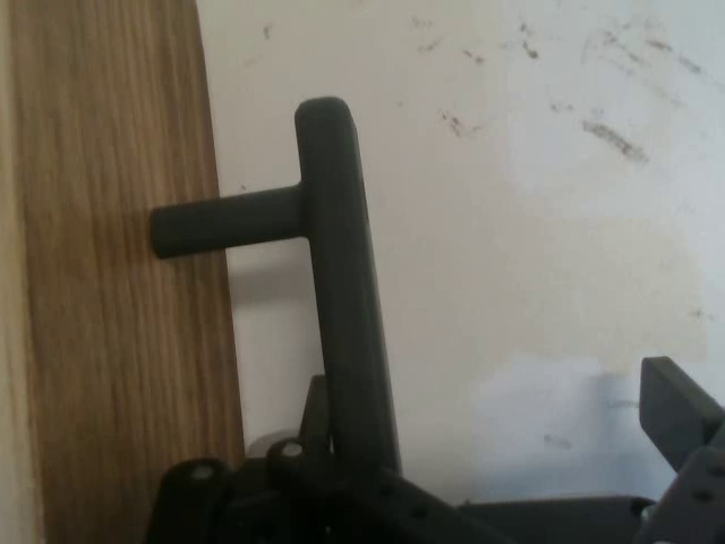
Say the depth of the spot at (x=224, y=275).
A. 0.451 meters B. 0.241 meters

B.

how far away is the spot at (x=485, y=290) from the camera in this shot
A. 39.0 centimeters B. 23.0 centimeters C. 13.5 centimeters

B.

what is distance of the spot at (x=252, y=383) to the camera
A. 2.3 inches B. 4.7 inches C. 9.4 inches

C.

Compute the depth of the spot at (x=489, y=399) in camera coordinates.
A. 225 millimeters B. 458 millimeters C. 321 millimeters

A.

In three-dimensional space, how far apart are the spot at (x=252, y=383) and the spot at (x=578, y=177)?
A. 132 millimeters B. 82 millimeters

A.

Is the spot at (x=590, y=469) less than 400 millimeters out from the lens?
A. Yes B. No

A.

